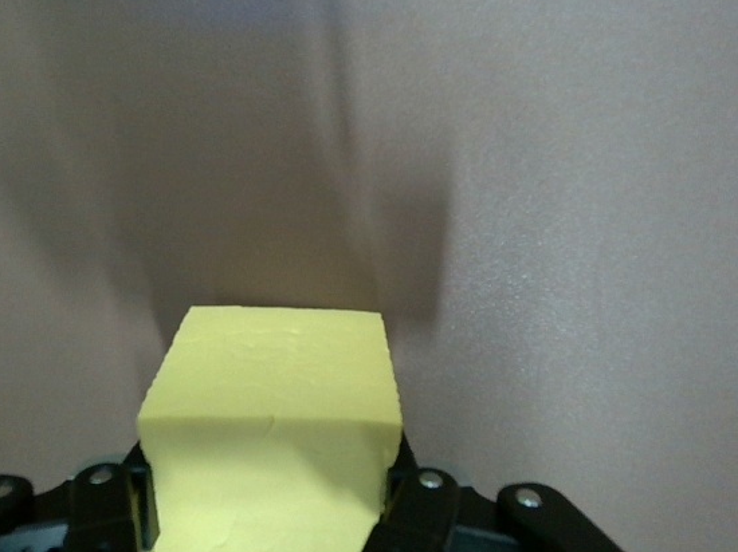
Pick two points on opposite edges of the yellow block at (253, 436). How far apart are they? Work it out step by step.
Actual size ≈ 5.9 cm
Opposite edges: (140, 436), (400, 436)
Size in the image = 400 − 140 = 260 px
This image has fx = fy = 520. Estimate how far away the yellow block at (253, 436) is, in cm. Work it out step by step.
Depth = focal length × actual size ÷ size in the image = 520 × 5.9 ÷ 260 = 11.8 cm
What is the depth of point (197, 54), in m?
0.150
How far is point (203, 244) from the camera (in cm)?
16.8
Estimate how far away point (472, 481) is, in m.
0.181
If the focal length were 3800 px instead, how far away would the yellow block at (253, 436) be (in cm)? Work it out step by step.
Depth = focal length × actual size ÷ size in the image = 3800 × 5.9 ÷ 260 = 86.2 cm
